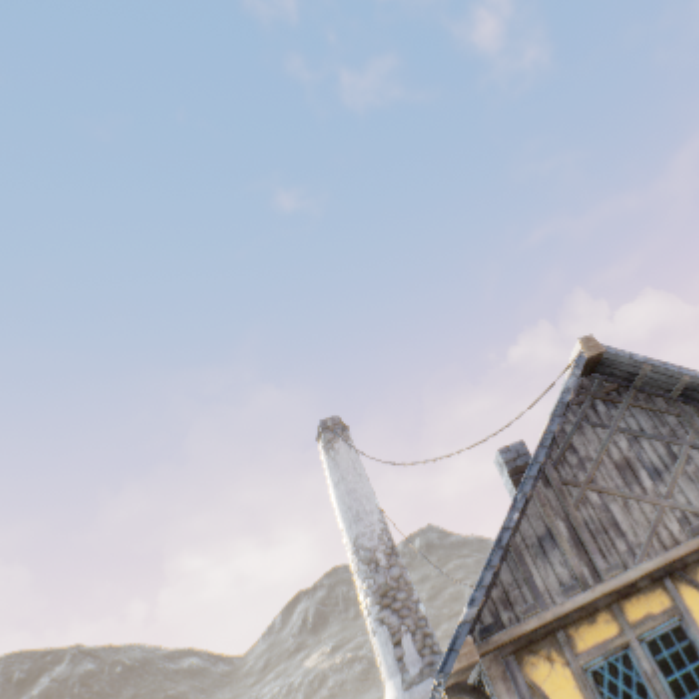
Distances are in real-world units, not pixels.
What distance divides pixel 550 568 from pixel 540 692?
1346 mm

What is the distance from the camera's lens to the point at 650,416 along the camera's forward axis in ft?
28.7

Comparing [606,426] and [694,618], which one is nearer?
[694,618]

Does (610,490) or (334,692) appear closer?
(610,490)

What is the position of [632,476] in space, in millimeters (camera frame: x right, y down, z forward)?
(3916, 1746, 8326)

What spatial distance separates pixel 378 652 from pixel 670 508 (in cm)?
670

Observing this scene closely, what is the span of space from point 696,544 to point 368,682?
8496cm

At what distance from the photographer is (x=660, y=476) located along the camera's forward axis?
8279 millimetres

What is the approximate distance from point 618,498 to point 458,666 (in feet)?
10.1

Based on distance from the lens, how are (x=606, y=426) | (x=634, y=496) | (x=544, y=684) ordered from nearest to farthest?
(x=544, y=684), (x=634, y=496), (x=606, y=426)

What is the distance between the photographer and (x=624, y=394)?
8990 mm

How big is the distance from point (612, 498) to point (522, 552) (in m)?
1.45

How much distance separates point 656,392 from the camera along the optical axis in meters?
8.90

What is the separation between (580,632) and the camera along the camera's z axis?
7650 mm

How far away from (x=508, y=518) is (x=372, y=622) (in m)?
6.19

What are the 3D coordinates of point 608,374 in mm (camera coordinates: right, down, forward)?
(3916, 381, 9067)

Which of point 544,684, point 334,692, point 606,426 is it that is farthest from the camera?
point 334,692

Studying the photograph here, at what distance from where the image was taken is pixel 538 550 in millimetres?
7972

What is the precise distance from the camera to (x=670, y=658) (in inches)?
290

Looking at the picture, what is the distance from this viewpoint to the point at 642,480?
8.28 metres

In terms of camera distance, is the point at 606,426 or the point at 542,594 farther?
the point at 606,426

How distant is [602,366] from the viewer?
29.4ft

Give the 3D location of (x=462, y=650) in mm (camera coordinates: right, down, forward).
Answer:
(1271, 3192, 6908)
